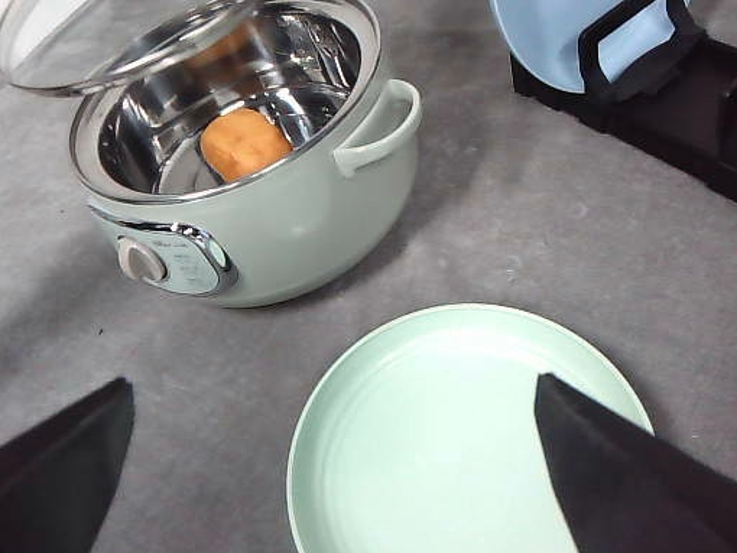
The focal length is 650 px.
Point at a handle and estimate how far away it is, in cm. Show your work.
Pixel: (348, 156)
Edges: (347, 177), (416, 89)
Span in the image = √((416 − 347)² + (177 − 89)²) = 112 px
True span ≈ 7.2 cm
Distance = focal length × true span ÷ span in the image = 650 × 7.2 ÷ 112 = 41.8 cm
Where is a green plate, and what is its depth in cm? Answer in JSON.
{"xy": [419, 488], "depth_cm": 37.0}
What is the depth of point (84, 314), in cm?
55.0
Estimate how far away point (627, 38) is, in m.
0.519
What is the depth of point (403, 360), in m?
0.418
